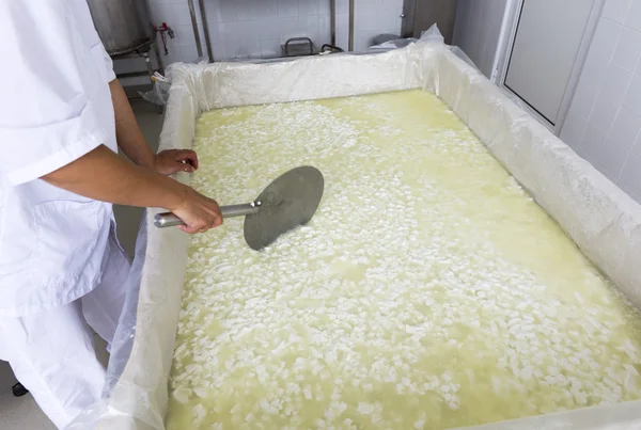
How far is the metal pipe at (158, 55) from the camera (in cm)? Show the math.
Endpoints: (156, 37), (163, 73)
Actual span ≈ 30.8 cm
Span in pixels = √((163 - 156)² + (73 - 37)²) = 37 px
Focal length ≈ 430 px
Distance = focal length × actual span / span in pixels = 430 × 30.8 / 37 = 357.9 cm
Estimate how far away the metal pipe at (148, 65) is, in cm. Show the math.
Endpoints: (143, 51), (149, 77)
Actual span ≈ 19.8 cm
Span in pixels = √((149 - 143)² + (77 - 51)²) = 27 px
Distance = focal length × actual span / span in pixels = 430 × 19.8 / 27 = 315.3 cm
